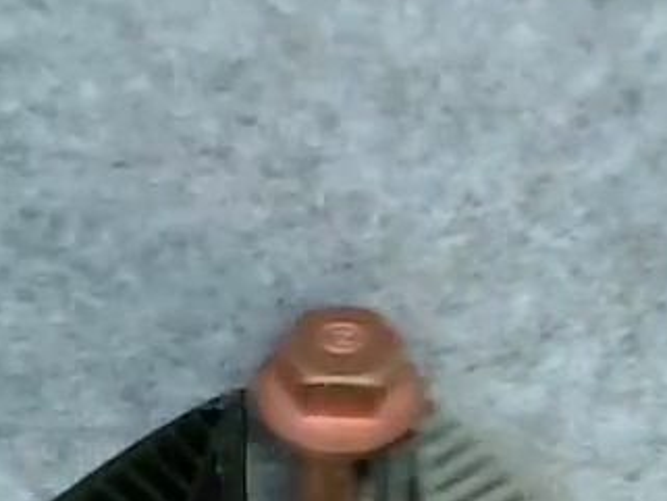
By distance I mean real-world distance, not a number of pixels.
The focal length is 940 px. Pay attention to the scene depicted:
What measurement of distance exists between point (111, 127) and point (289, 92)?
19mm

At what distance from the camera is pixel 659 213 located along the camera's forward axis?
0.371ft

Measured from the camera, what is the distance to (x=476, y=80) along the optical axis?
0.10 meters

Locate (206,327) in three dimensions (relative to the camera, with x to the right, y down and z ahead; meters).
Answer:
(-0.015, 0.009, 0.113)

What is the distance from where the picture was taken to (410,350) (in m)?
0.12

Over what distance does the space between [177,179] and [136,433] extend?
0.04 meters

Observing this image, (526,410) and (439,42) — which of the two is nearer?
(439,42)

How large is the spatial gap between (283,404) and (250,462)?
21 mm

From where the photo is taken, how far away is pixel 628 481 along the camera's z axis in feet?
0.44

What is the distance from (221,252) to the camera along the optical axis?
109mm

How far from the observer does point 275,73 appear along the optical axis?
0.10 meters

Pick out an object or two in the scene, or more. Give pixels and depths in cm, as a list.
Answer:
- copper bolt [337, 381]: 10.7 cm

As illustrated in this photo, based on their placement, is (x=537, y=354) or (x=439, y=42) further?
(x=537, y=354)

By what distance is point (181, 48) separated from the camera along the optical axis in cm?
9.6

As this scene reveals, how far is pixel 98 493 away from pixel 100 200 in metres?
0.03

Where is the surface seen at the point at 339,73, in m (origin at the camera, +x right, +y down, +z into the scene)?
(0.001, -0.019, 0.100)

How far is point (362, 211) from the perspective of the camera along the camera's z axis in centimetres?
10.8
